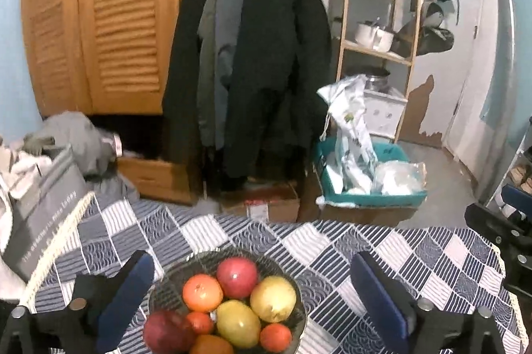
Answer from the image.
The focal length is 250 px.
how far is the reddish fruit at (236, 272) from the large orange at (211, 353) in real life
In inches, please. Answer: 5.3in
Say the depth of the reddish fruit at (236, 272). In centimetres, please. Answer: 36.2cm
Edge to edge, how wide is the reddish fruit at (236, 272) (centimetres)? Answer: 6.4cm
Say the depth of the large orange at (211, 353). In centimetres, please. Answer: 26.7cm
